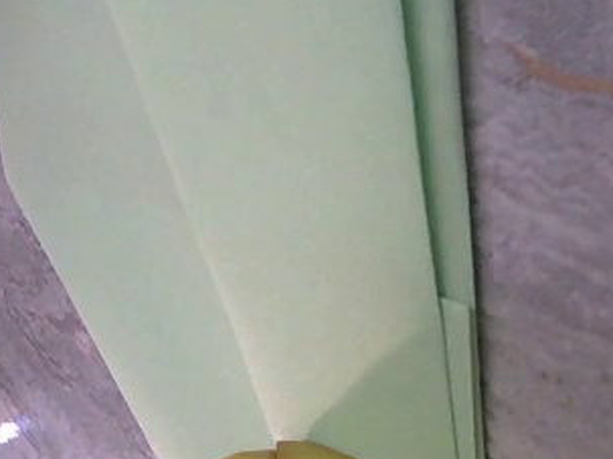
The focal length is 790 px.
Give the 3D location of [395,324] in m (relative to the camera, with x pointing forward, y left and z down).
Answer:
(0.079, -0.009, 0.009)

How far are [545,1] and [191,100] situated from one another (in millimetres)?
47

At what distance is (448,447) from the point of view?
0.078 metres

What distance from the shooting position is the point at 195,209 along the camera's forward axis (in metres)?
0.099

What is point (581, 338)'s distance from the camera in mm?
65

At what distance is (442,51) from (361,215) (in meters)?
0.019

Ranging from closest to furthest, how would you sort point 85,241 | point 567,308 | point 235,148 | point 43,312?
1. point 567,308
2. point 235,148
3. point 85,241
4. point 43,312

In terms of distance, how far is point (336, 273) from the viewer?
8.3 cm

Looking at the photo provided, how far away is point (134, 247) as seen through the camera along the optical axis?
114 millimetres

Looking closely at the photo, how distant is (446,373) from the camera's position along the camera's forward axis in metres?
0.075

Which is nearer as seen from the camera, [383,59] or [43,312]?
[383,59]

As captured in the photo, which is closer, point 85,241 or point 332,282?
point 332,282

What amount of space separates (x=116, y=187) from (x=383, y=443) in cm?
5.4

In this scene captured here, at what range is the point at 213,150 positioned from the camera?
0.093m

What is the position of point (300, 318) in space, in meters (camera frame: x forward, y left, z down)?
(0.089, 0.001, 0.010)

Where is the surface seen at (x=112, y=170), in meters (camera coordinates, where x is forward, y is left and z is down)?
(0.113, 0.028, -0.009)

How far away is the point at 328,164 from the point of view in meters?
0.080

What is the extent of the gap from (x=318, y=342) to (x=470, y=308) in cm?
2.2

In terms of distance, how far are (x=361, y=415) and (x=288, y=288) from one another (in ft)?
0.052

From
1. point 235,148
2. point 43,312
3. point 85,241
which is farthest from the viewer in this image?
point 43,312

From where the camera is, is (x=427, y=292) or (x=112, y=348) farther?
(x=112, y=348)

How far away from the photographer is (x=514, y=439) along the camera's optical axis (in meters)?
0.073
